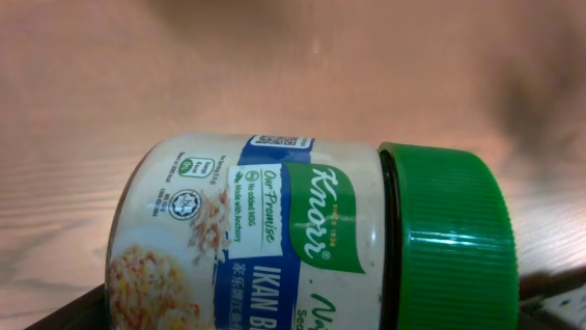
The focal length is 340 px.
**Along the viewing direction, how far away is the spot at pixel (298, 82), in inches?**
13.0 in

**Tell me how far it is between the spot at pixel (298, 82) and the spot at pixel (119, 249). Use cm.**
28.3 cm

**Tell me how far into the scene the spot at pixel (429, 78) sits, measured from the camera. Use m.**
0.371 m

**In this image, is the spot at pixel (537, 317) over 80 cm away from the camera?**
No

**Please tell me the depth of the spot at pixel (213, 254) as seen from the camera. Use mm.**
64 mm

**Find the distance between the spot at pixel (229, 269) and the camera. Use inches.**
2.5 in

